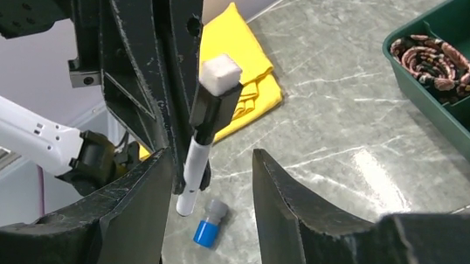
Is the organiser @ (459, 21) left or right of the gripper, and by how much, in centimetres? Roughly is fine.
Right: 31 centimetres

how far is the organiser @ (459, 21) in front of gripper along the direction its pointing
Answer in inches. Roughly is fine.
11 inches

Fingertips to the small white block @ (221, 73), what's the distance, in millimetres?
49 millimetres

